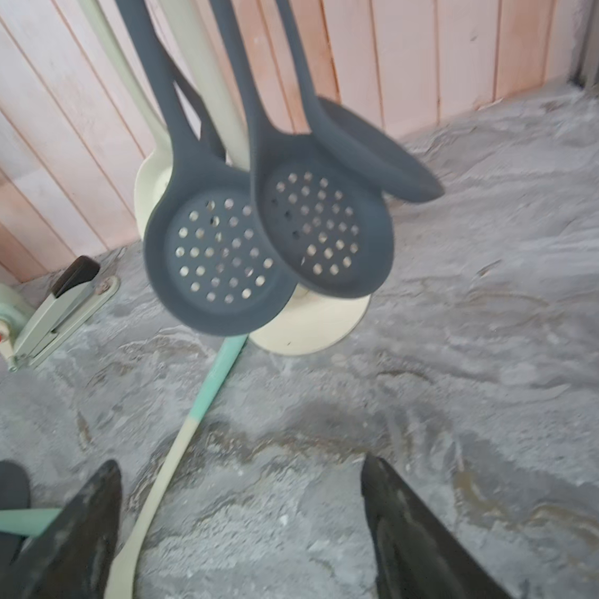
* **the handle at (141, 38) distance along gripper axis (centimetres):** 13.8
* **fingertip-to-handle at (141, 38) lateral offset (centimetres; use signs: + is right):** -5.2
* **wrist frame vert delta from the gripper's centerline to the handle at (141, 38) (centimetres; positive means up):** +10.8
